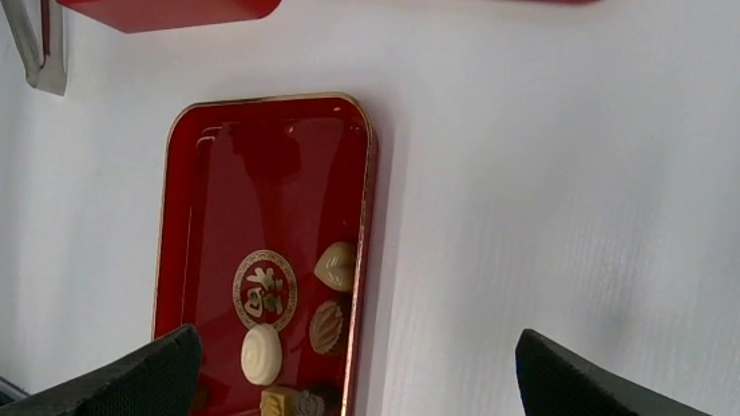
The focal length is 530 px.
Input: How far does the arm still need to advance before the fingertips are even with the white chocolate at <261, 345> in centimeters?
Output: About 9.3 cm, forward only.
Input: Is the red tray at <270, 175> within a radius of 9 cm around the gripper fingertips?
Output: No.
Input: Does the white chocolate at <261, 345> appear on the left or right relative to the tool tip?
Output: Left!
